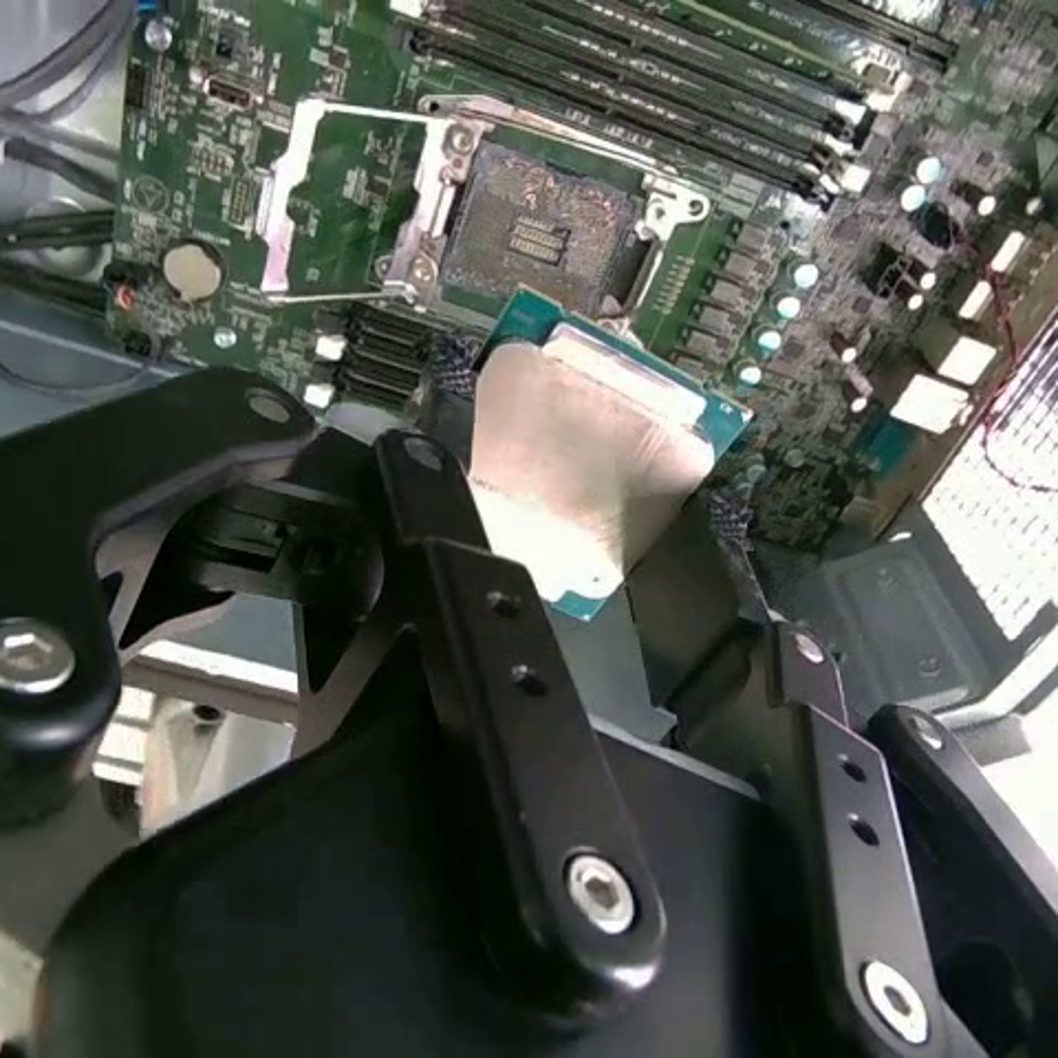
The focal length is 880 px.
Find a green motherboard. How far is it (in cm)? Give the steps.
Position in the image: (761, 186)
Endpoints: (109, 275), (973, 275)
Apparent size = 973 − 109 = 864 px
Physical size ≈ 30.2 cm
Depth = focal length × physical size / apparent size = 880 × 30.2 / 864 = 30.8 cm
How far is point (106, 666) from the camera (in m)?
0.064
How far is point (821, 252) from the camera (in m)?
0.306
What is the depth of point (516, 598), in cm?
8.9
